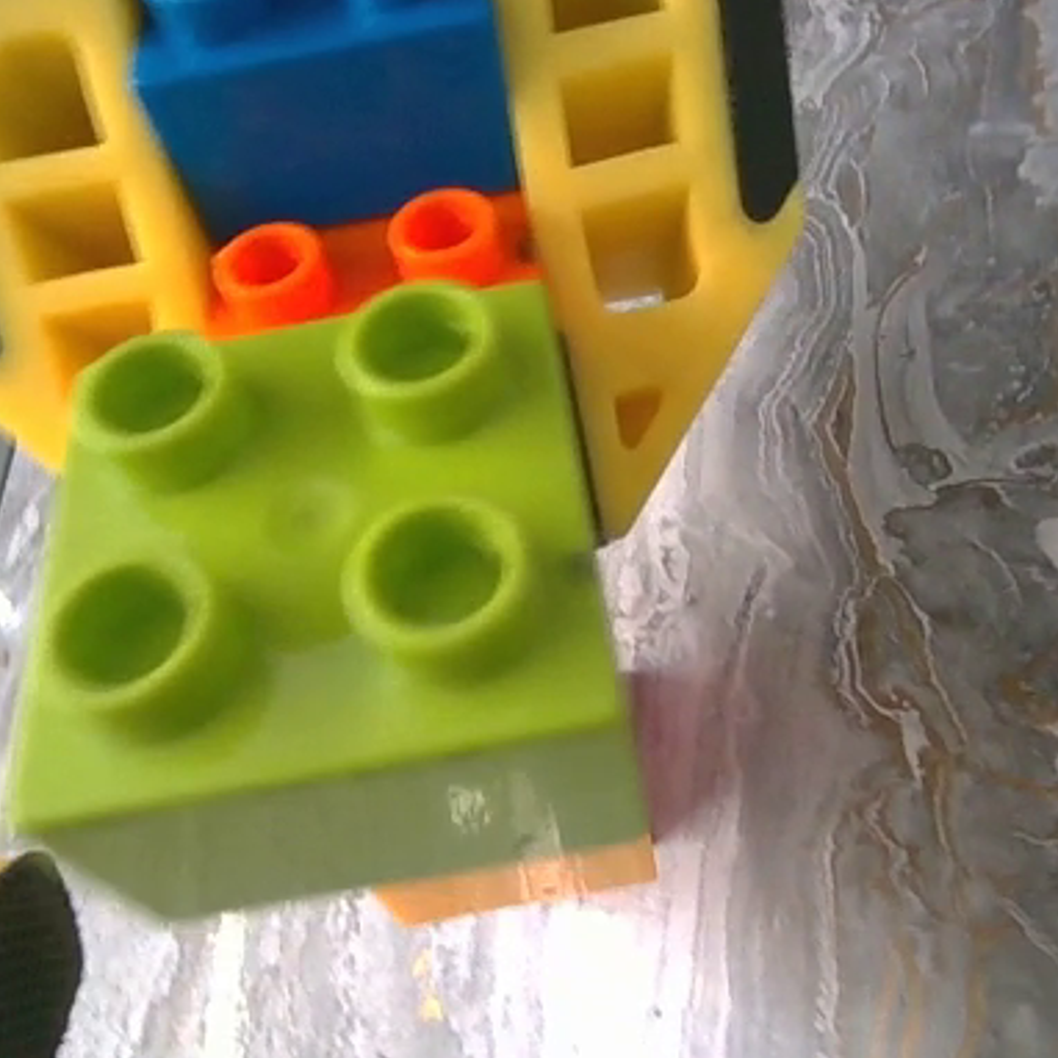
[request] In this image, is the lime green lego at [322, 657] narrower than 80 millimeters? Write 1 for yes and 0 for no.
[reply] 1
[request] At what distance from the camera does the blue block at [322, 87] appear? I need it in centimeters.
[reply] 9.2
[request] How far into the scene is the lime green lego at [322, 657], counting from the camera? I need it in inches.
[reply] 2.7
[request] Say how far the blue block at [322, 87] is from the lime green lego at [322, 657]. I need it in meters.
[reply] 0.052
